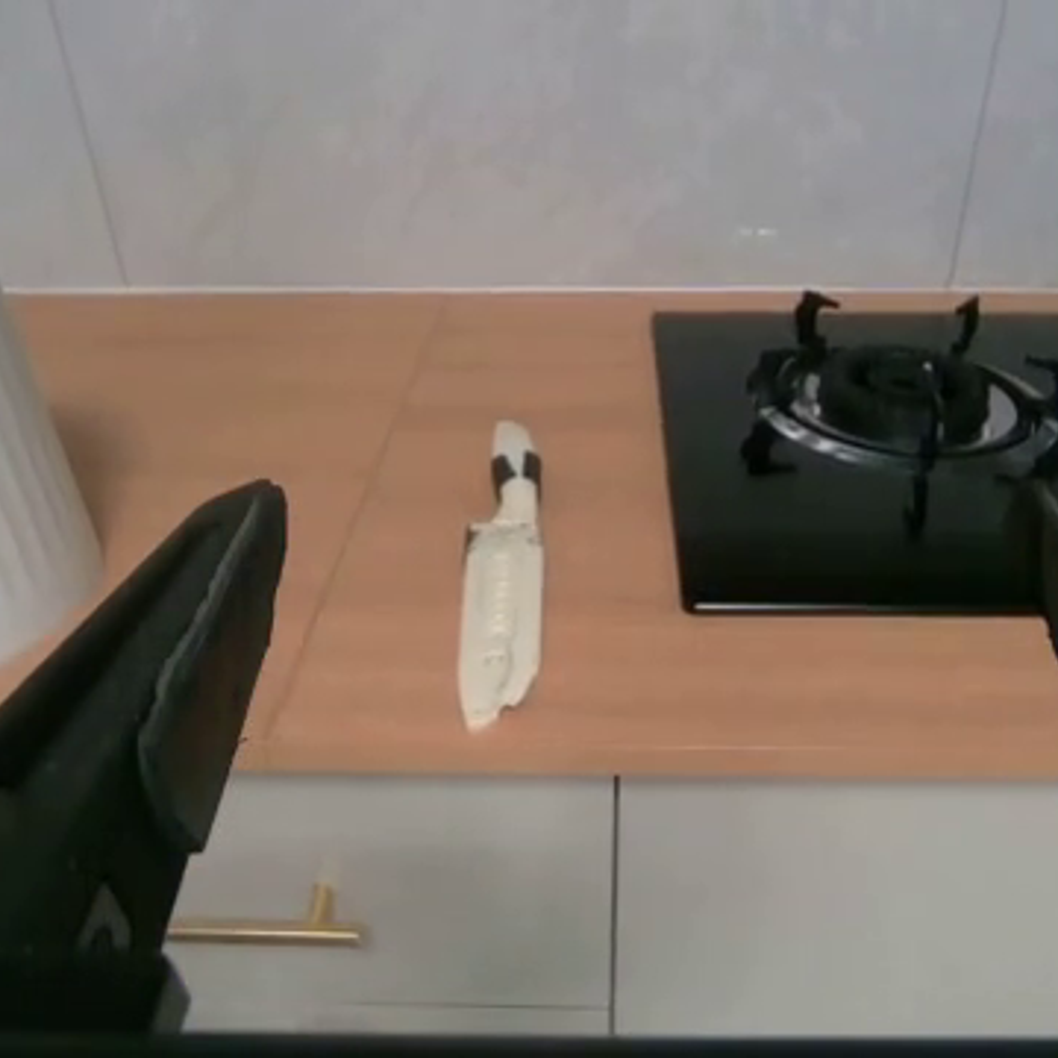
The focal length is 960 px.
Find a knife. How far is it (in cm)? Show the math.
Position in the image: (501, 577)
Opposite edges: (461, 574), (543, 578)
Apparent size = √((543 − 461)² + (578 − 574)²) = 82 px
Real size ≈ 3.9 cm
Distance = focal length × real size ÷ apparent size = 960 × 3.9 ÷ 82 = 45.7 cm
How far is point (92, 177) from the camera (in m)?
0.879
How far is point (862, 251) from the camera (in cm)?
89.9
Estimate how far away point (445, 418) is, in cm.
60.3
